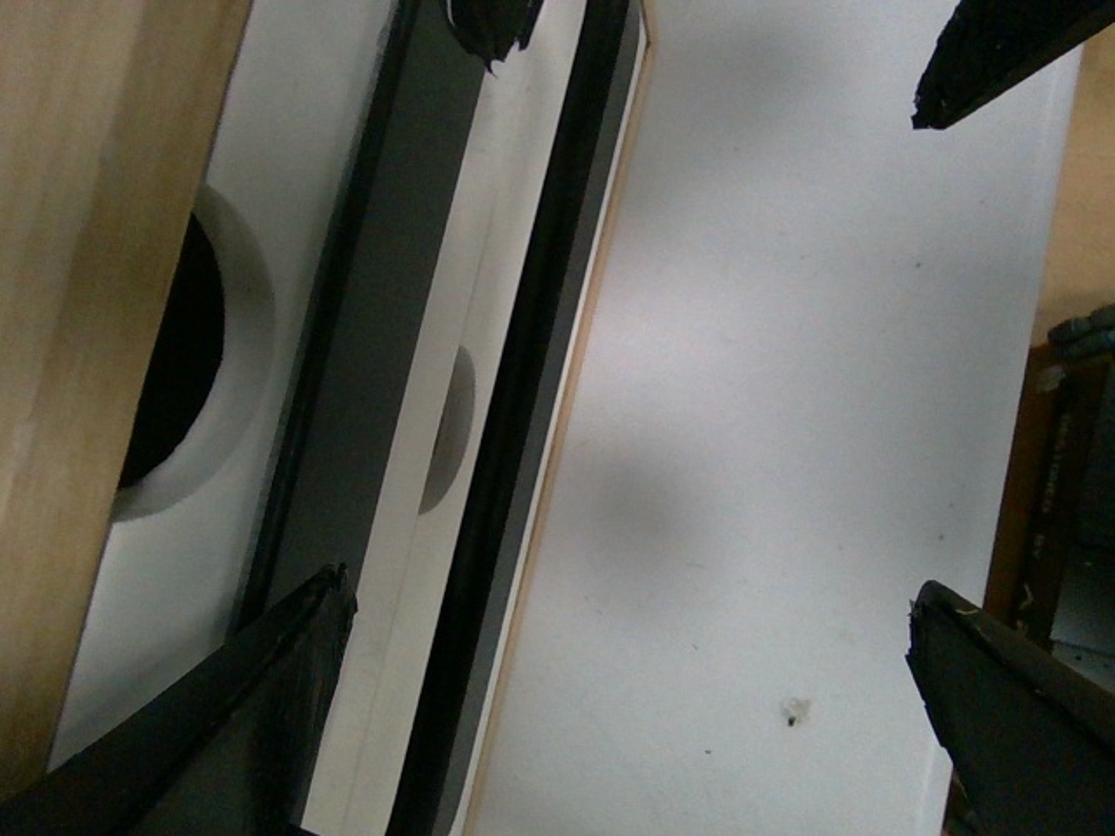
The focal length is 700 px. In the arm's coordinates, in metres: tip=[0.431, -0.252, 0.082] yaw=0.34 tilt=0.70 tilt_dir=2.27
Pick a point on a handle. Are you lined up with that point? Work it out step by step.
Handle: at (349, 347)
Where the gripper would land if it went straight down: (696, 543)
Gap right in the picture ≈ -0.037 m
Gap up in the picture ≈ 0.031 m
Picture right, in the arm's axes = (cos(yaw), sin(yaw)) = (cos(0.34), sin(0.34)) = (0.943, 0.333)
Picture up, in the arm's axes = (-sin(yaw), cos(yaw)) = (-0.333, 0.943)
Move = gap right × picture right + gap up × picture up = -0.037 × (0.943, 0.333) + 0.031 × (-0.333, 0.943) = (-0.045, 0.017) m
Target = tip + move = (0.431, -0.252) + (-0.045, 0.017) = (0.386, -0.235) m
Length of the move = √((-0.045)² + 0.017²) = 0.048 m
Lined up (within 0.02 m)? 0.048 ≥ 0.02, so no
